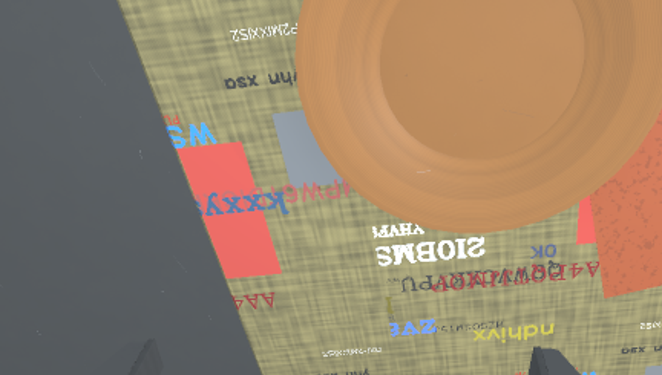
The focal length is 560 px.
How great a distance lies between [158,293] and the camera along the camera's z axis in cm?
117.8

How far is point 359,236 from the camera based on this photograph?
314mm

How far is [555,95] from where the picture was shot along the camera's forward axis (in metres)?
0.258

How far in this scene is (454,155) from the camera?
10.97 inches

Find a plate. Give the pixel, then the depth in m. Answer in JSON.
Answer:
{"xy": [488, 45], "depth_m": 0.251}
